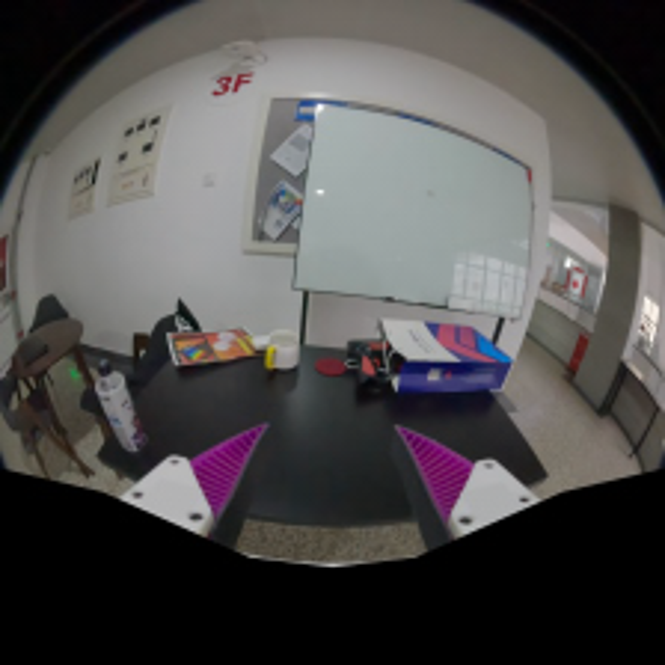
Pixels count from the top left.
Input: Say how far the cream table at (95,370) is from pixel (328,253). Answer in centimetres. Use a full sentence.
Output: I don't see the cream table anywhere in the frame.
Input: Guess how far pixel (384,146) is from the lens. Answer in centimetres. Tell me briefly.
Output: Roughly 90 cm from the viewpoint.
Input: Depth of the blue-and-white box from the viewer? Answer in centimetres. Tell me briefly.
Output: About 67 cm.
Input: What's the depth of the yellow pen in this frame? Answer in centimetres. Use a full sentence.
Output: I don't see the yellow pen anywhere in the frame.
Input: Length of the straight line joining pixel (476,310) and pixel (188,185)? Answer in centimetres. Tell me briefly.
Output: Just about 179 cm.
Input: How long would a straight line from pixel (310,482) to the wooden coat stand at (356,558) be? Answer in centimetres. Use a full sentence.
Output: I don't see any wooden coat stand in this image.
Input: How much farther from the viewer is pixel (446,387) than the dark table at (342,417)? Answer in centimetres. Tell me briefly.
Output: Approximately 13 cm.
